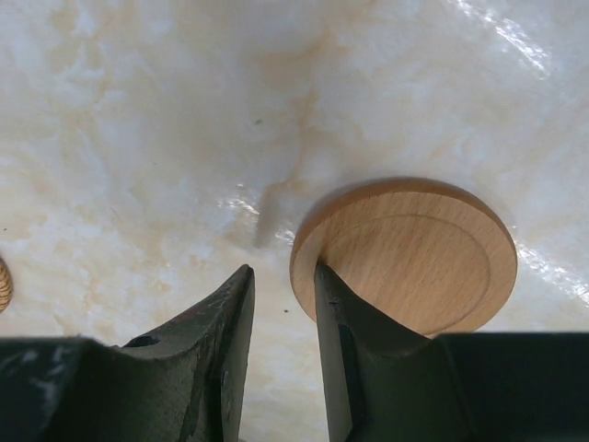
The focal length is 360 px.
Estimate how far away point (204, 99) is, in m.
0.12
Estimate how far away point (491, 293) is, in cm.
14.2
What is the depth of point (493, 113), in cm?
11.2
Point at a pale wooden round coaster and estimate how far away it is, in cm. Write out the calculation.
Pixel: (418, 246)
Endpoints: (295, 238), (516, 271)
Size in pixels = √((516 − 295)² + (271 − 238)²) = 223 px
Physical size ≈ 8.5 cm
Depth = focal length × physical size / size in pixels = 360 × 8.5 / 223 = 13.7 cm
